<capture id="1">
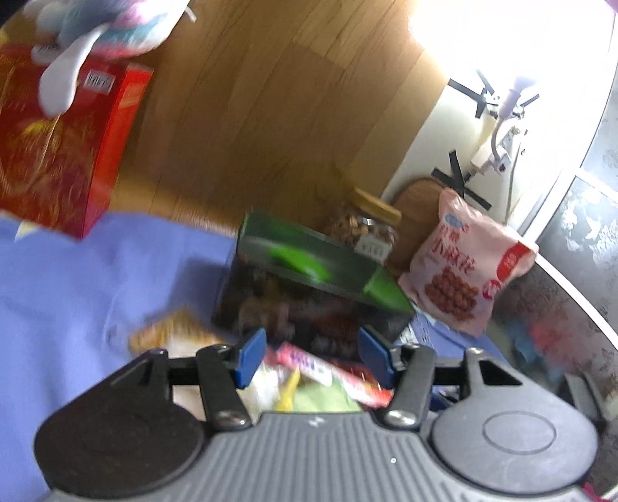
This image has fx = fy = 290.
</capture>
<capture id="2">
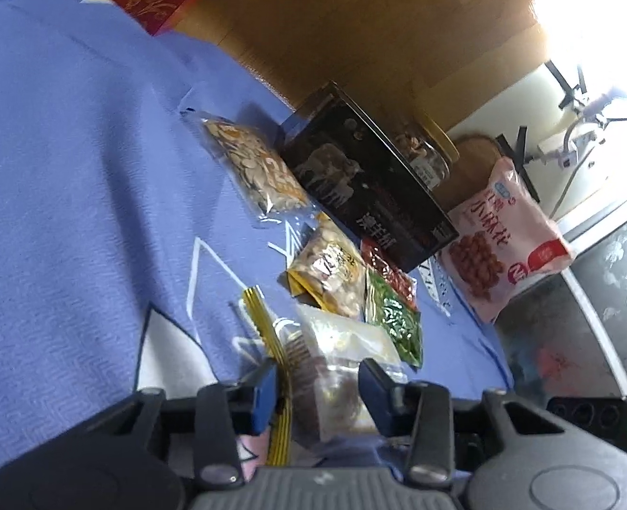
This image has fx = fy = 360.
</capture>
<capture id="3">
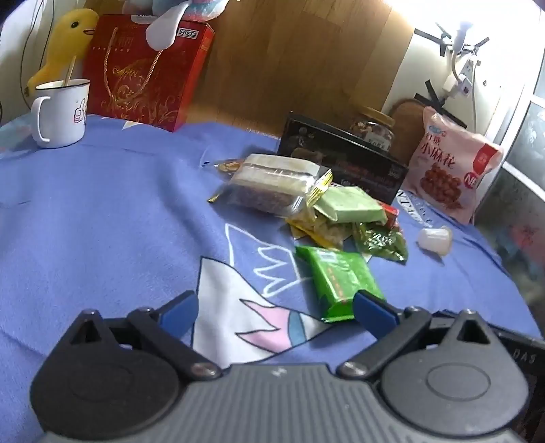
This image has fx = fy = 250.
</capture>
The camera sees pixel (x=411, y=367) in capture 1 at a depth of 8.2 cm.
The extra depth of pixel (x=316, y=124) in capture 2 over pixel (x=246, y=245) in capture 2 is 9.6 cm.
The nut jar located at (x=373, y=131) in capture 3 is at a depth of 46.5 cm.
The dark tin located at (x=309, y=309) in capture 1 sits 26.6 cm from the camera.
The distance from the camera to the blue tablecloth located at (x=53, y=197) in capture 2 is 11.5 cm.
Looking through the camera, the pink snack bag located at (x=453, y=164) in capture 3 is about 48.1 cm away.
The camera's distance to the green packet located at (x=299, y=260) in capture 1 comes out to 31.5 cm.
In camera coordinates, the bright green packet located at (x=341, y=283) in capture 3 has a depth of 18.6 cm.
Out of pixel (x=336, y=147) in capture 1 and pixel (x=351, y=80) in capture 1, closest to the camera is pixel (x=351, y=80) in capture 1.
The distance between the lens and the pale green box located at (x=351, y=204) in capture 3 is 25.2 cm.
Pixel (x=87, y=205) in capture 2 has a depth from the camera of 12.8 cm.
